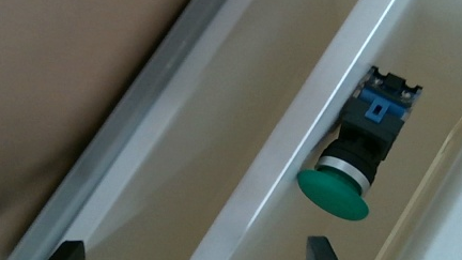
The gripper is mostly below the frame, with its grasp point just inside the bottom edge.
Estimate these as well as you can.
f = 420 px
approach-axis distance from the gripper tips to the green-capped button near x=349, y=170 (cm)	0.7
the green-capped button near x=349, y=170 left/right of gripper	right
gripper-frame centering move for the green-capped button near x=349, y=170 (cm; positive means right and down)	[6.1, -3.1]
